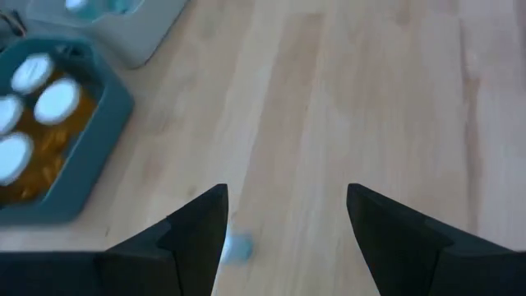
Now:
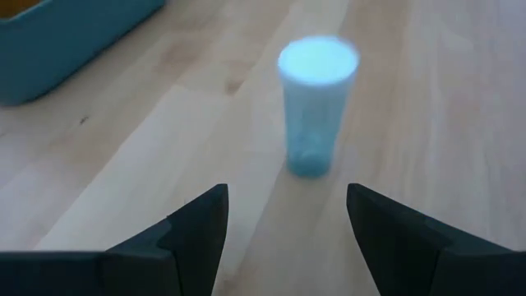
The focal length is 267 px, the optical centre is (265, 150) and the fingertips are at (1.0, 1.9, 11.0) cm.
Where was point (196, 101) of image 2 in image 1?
[172, 207]
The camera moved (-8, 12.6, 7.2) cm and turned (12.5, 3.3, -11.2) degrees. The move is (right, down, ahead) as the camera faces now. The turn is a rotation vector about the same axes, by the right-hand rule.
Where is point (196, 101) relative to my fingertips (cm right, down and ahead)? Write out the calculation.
In image 1: (172, 207)
Lens distortion: small
Without the rotation = (172, 207) rotated by (-12.5, -3.3, 11.2) degrees = (131, 250)
Parallax in y = 250 − 101 = 149 px
Pixels from centre = 250 − 150 = 100 px
Depth = (focal length × move down − pixels from centre × move ahead) / parallax = (267 × 12.6 − 100 × 7.2) / 149 = (3364.2 − 720) / 149 = 2644.2 / 149 = 17.7 cm
Right of the camera = (x − centre x) × depth / focal length = (196 − 265) × 17.7 / 267 = -4.6 cm
Down from the camera = (y − centre y) × depth / focal length = (101 − 150) × 17.7 / 267 = -3.2 cm
From the fingertips = (right, down, depth) − fingertips = (-4.6, -3.2, 17.7) − (1.0, 1.9, 11.0) = (-5.6, -5.1, 6.7) cm
Between the fingers? no
